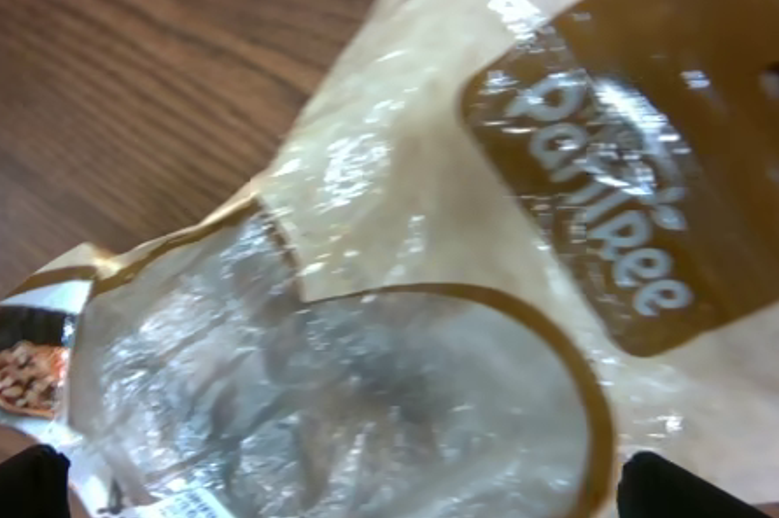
how far left-right is the brown PanTree pouch located at column 559, row 263 relative to the hand
1: 4.2 cm right
2: 4.2 cm left
1
Depth to the brown PanTree pouch located at column 559, row 263, please.
1: 23.4 cm
2: 11.9 cm
3: 3.1 cm
4: 6.0 cm
2
Relative to the claw's center line in the wrist camera, how far up or down is the brown PanTree pouch located at column 559, row 263?
1: 2.3 cm down
2: 2.3 cm up
2
